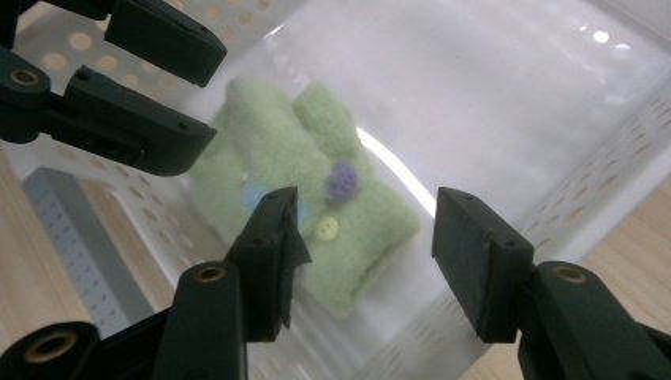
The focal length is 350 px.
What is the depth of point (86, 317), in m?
0.20
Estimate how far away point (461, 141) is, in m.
0.19
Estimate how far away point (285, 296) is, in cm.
8.1
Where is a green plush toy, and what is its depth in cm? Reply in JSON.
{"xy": [287, 144], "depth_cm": 13.5}
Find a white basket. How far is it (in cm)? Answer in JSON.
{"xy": [508, 94], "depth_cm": 19.4}
